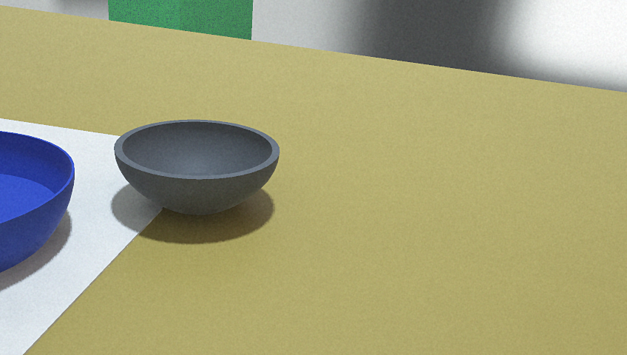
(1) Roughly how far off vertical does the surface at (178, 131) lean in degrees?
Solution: 12°
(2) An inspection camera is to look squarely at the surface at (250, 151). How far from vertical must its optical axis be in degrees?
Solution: 64°
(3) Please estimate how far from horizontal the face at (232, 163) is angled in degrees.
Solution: 47°
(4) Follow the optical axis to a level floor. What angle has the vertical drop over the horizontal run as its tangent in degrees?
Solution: 24°
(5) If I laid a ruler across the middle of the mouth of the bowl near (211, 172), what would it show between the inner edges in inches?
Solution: 3.1in
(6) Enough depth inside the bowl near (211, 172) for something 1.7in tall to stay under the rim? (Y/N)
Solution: N
